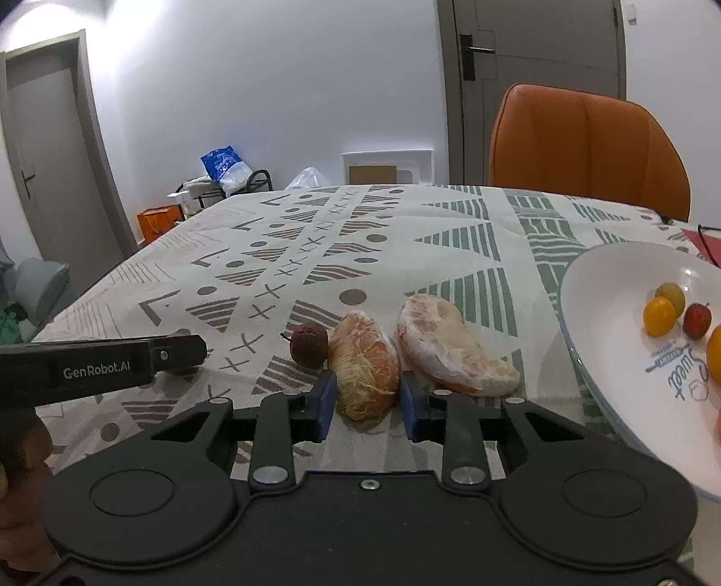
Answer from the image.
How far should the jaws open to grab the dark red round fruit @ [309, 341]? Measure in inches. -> About 0.8 inches.
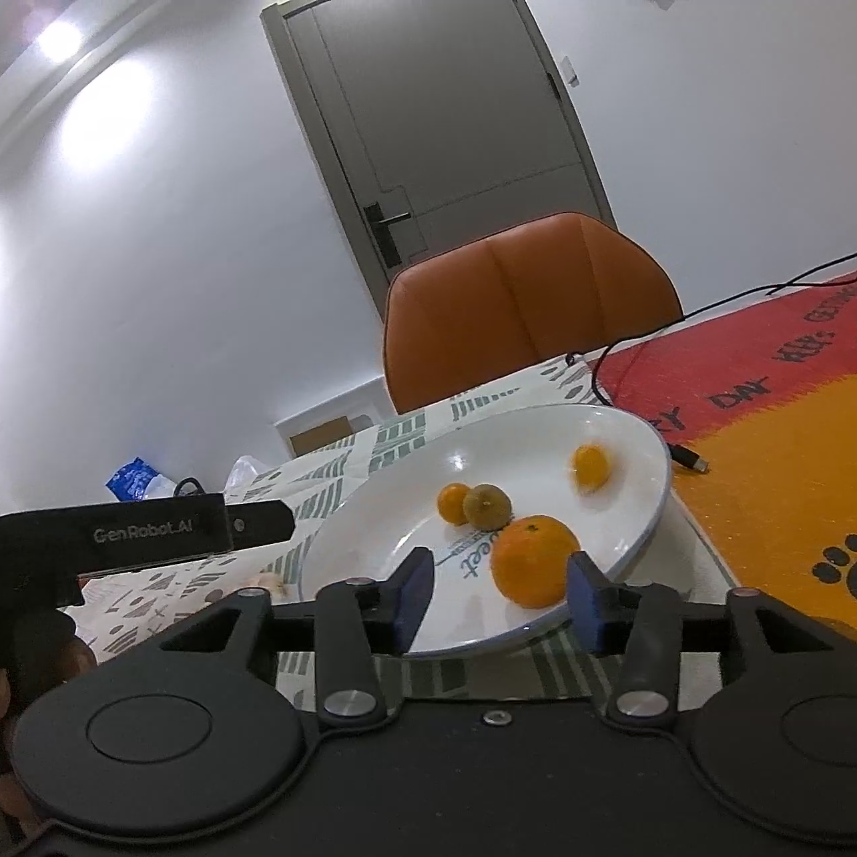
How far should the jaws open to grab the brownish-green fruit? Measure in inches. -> About 1.1 inches.
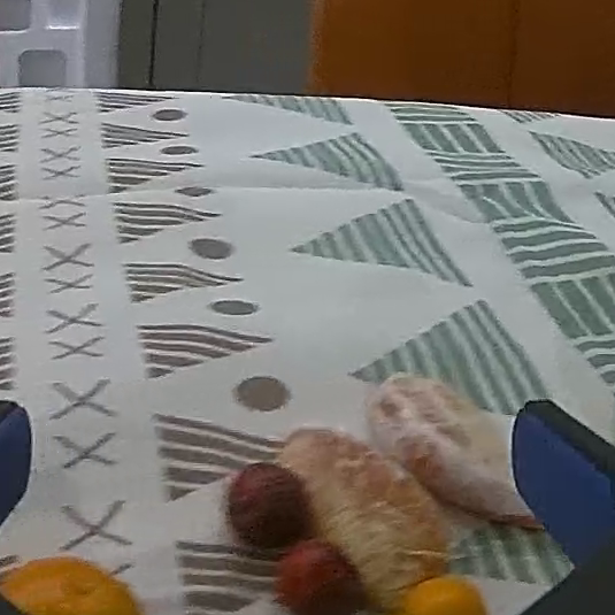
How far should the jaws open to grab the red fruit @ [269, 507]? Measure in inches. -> About 0.9 inches.
